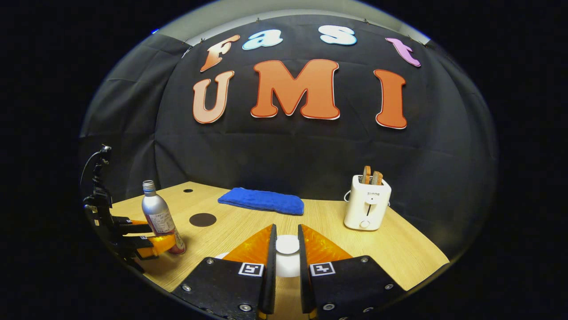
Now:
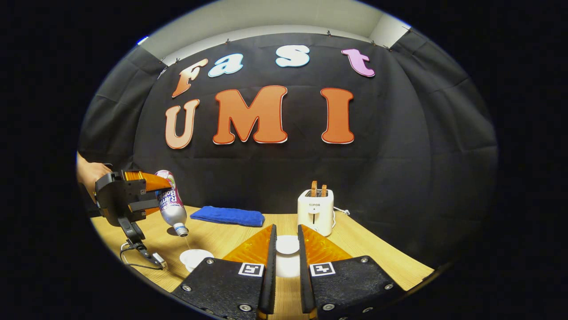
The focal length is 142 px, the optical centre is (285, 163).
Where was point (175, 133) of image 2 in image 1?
[204, 106]
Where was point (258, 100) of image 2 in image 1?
[306, 72]
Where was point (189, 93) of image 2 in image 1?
[221, 66]
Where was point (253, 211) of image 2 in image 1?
[291, 196]
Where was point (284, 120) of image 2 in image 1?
[336, 96]
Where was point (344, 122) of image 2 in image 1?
[398, 105]
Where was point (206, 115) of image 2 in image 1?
[243, 86]
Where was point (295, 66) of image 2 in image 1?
[343, 44]
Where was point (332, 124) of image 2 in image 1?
[387, 106]
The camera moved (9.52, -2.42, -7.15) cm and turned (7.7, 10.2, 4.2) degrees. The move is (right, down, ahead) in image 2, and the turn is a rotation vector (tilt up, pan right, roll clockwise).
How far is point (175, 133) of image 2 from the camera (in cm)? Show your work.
In image 1: (204, 106)
Lens distortion: too large to triangulate
Depth ~ 63.7 cm
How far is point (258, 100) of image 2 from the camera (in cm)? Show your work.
In image 1: (306, 72)
Lens distortion: too large to triangulate
Depth ~ 60.7 cm
